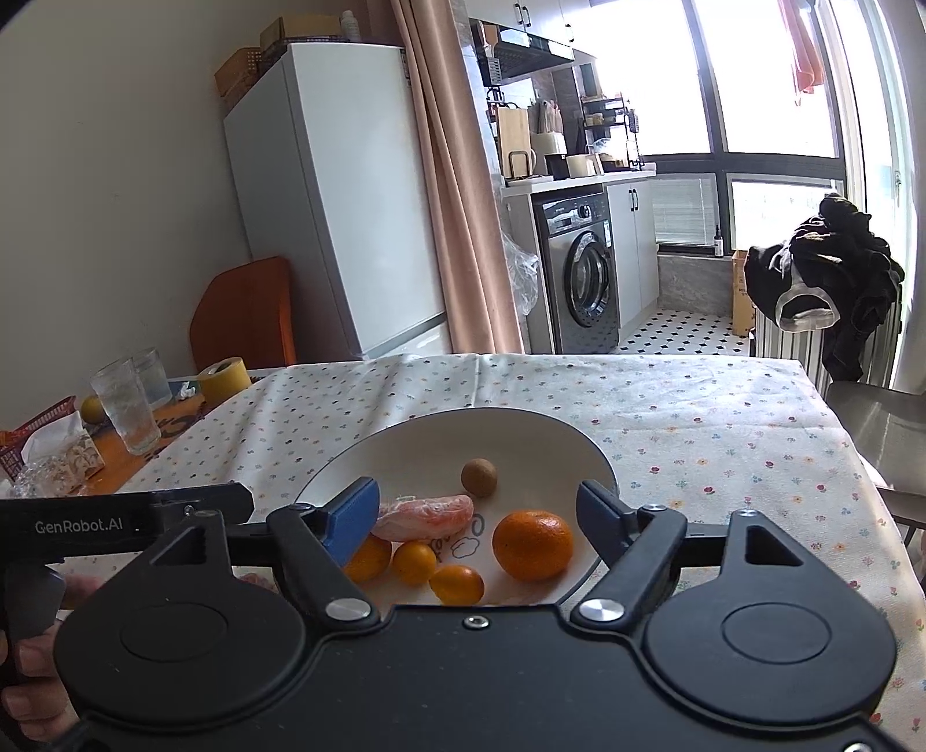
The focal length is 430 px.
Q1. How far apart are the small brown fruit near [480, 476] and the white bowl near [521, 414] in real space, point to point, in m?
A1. 0.061 m

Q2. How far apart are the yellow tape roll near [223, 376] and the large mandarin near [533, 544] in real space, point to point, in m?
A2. 0.532 m

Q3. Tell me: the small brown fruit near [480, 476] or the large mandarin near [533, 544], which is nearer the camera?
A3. The large mandarin

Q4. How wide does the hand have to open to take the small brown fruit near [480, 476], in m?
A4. 0.026 m

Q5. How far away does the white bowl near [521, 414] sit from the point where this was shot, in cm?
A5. 32.2 cm

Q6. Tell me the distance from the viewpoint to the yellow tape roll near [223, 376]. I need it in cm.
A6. 55.0 cm

